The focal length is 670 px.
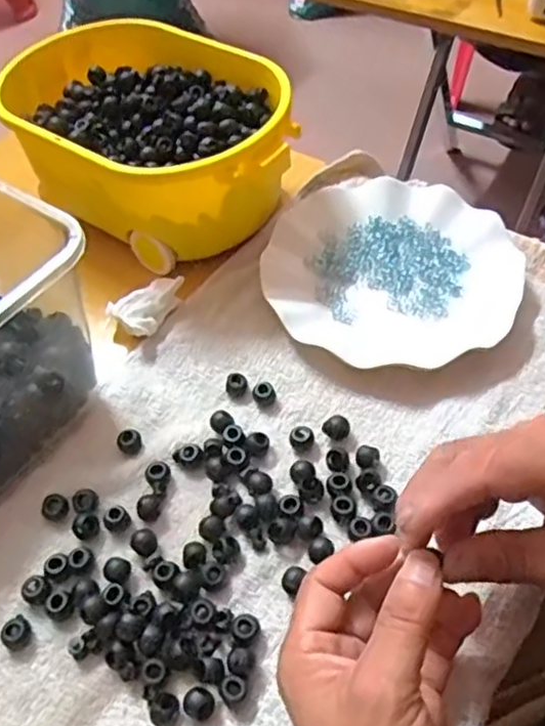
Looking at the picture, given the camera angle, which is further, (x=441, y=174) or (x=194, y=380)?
(x=441, y=174)

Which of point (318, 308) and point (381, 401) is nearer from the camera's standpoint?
point (381, 401)

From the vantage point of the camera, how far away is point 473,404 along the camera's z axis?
1.429 ft

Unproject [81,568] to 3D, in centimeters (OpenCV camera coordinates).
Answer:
(-10.9, 11.8, 38.3)

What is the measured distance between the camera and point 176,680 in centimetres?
34.3

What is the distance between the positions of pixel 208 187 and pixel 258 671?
1.000ft

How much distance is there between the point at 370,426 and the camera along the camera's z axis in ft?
1.42

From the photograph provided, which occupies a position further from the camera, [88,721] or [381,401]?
[381,401]

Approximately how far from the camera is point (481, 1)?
2.580 ft

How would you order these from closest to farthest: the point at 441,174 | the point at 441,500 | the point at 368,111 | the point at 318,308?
the point at 441,500 → the point at 318,308 → the point at 441,174 → the point at 368,111

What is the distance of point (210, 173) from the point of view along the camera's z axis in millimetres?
454

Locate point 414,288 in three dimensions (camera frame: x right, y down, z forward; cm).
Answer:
(10.5, -5.5, 49.6)

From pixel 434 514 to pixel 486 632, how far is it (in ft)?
0.36

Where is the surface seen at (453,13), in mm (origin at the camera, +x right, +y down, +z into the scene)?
(202, -390, 754)

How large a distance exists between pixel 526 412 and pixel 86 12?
5.133 ft

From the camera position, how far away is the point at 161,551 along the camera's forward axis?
0.39 meters

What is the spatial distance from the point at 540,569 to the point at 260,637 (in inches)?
5.90

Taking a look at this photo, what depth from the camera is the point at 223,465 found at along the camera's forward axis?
40.9 centimetres

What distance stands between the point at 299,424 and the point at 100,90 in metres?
0.33

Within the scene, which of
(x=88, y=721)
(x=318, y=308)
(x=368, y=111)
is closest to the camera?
(x=88, y=721)

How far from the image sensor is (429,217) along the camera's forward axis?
1.725 ft

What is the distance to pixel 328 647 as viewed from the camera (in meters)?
0.30

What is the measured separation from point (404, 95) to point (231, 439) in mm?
1621
